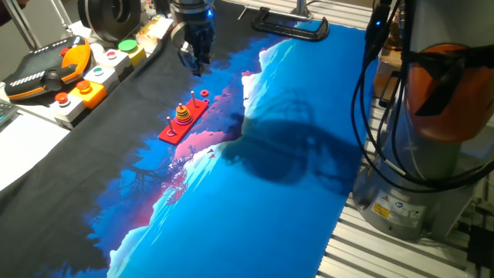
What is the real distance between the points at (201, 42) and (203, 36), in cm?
2.4
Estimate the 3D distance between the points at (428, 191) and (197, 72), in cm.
54.2
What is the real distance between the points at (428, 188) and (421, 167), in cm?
4.2
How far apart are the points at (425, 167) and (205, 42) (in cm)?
52.7
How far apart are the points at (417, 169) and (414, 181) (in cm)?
2.3
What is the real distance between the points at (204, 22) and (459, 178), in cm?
58.2
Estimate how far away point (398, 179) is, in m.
0.68
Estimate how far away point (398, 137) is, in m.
0.69
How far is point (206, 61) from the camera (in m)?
0.86
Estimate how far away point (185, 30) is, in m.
0.73
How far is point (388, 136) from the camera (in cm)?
70.5
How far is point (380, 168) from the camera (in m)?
0.71
